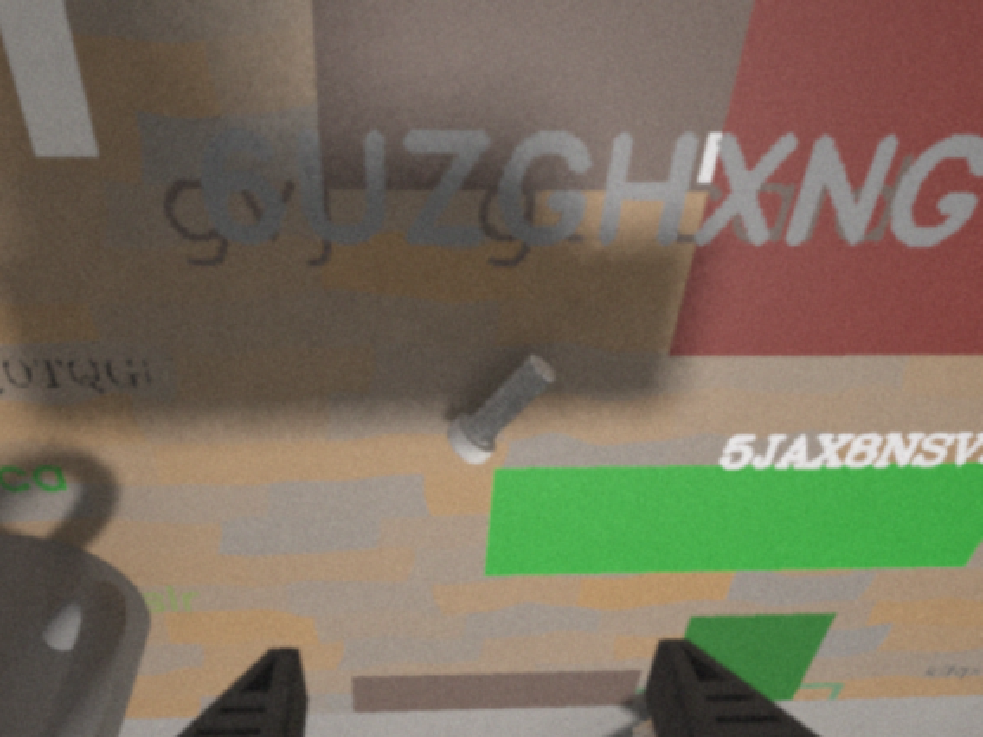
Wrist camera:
Prompt: how much to nudge the hand left or right for the bolt at pixel (x=499, y=410)
Response: 9 mm right.

Prompt: Estimate the distance between the camera and the bolt at pixel (x=499, y=410).
Response: 187 mm.

Prompt: How much does the wrist need to advance for the fingertips to be even with the mug?
Response: 25 mm.

Prompt: Along the approach direction, how far must the gripper still advance to reach point (x=902, y=438)?
Response: 76 mm.

Prompt: Measure how far point (x=170, y=362) is from the gripper's fingertips.
Response: 102 mm.

Prompt: For alignment with the mug, would you move the gripper left or right?
Response: Left.

Prompt: In which lateral direction, left or right, does point (x=902, y=438) sit relative to the gripper?
Response: Right.

